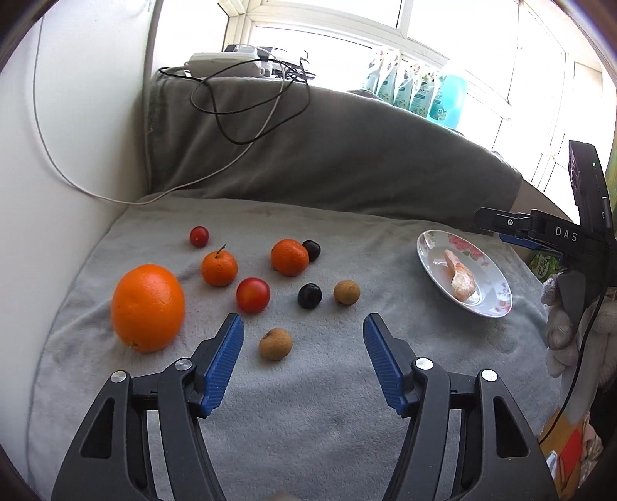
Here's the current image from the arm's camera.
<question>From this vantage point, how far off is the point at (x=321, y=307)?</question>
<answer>Roughly 0.234 m from the viewpoint.</answer>
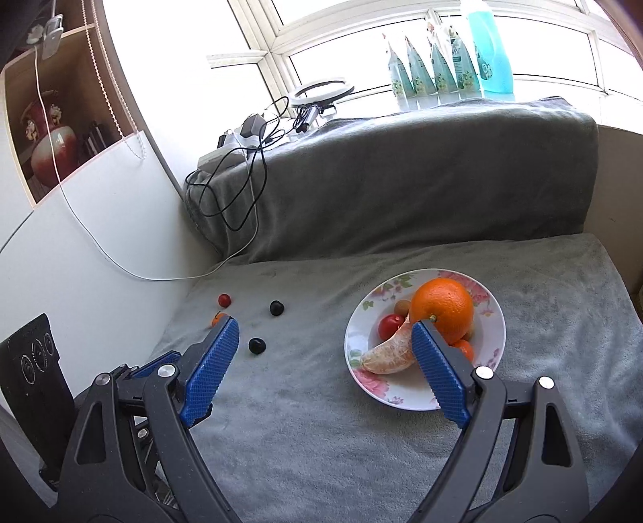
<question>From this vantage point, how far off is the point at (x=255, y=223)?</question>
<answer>Roughly 0.502 m from the viewpoint.</answer>
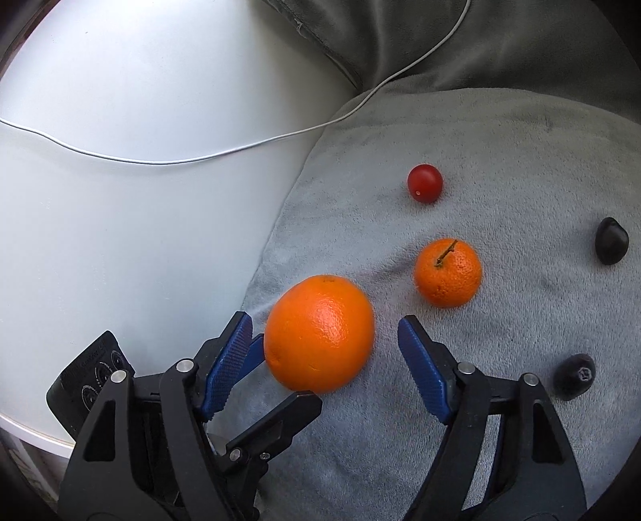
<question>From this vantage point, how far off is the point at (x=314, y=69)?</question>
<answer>Roughly 0.232 m from the viewpoint.</answer>
